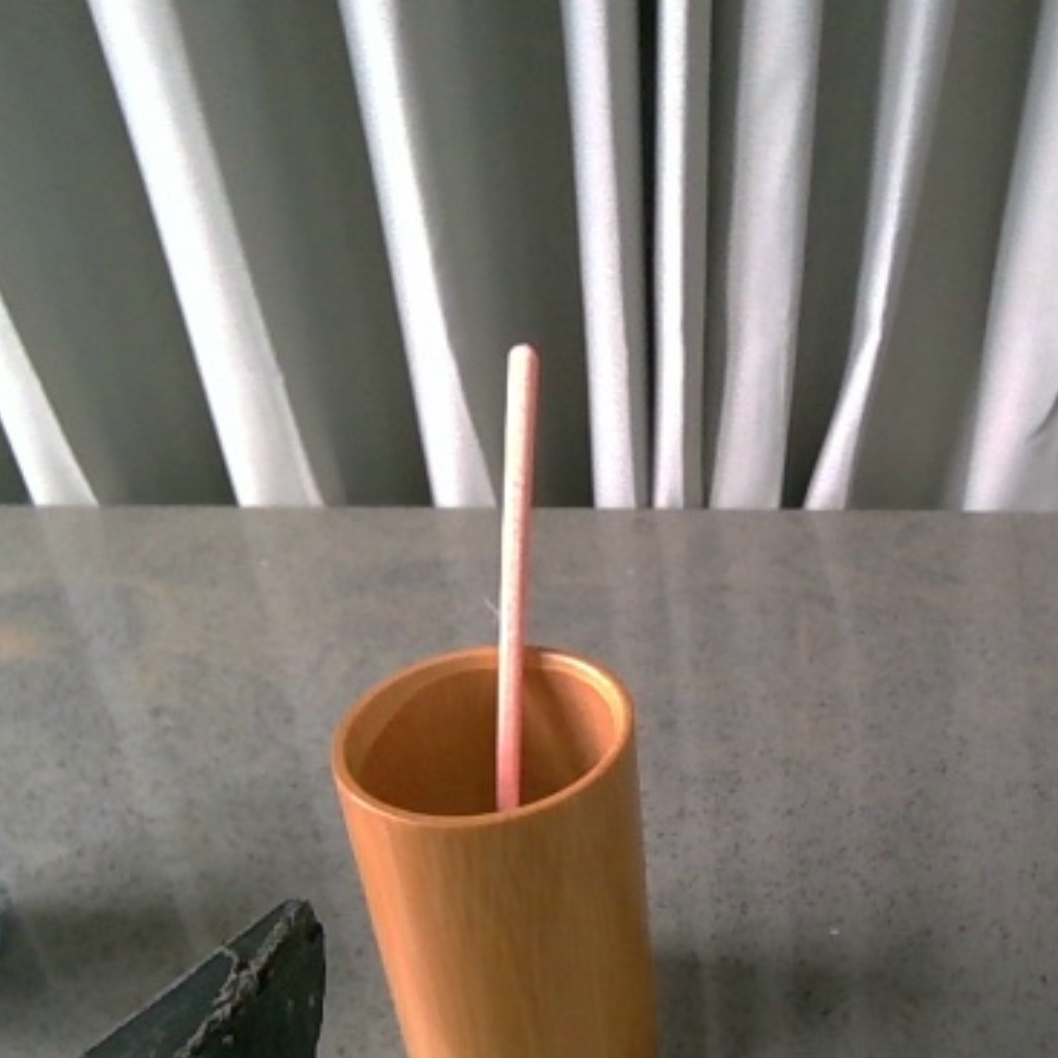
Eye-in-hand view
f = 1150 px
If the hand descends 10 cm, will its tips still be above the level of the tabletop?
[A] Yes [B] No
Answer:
A
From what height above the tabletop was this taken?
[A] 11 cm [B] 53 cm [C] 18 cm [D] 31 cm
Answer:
D
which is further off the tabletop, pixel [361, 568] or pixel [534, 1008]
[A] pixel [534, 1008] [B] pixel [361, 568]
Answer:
A
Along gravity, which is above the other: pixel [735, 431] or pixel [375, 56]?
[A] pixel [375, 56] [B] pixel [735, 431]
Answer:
A
